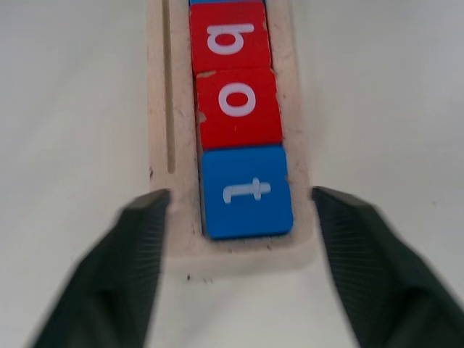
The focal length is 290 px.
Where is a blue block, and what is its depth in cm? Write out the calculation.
Position in the image: (247, 199)
Edges: (243, 149), (250, 236)
Size in the image = √((250 − 243)² + (236 − 149)²) = 87 px
Actual size ≈ 3.1 cm
Depth = focal length × actual size ÷ size in the image = 290 × 3.1 ÷ 87 = 10.3 cm
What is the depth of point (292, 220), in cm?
9.9
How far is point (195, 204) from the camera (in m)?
0.11
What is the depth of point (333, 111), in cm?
12.9
